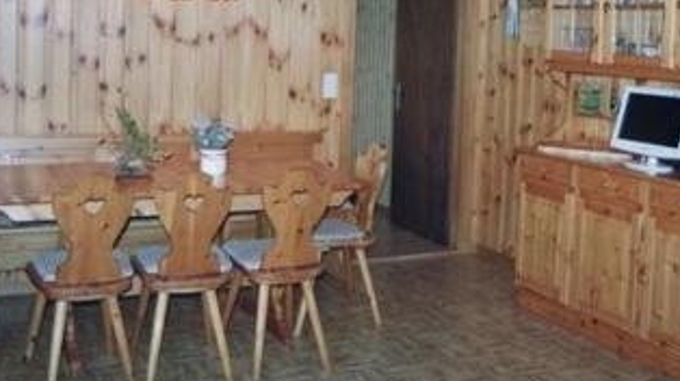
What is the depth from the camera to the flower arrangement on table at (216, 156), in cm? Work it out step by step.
Edges: (223, 122), (212, 183)
True span across the view ~ 32.0 cm
Span in pixels = sqrt((223 - 212)**2 + (183 - 122)**2) = 62 px
Focal length ~ 860 px
Depth = focal length * true span / span in pixels = 860 * 32.0 / 62 = 443.9 cm
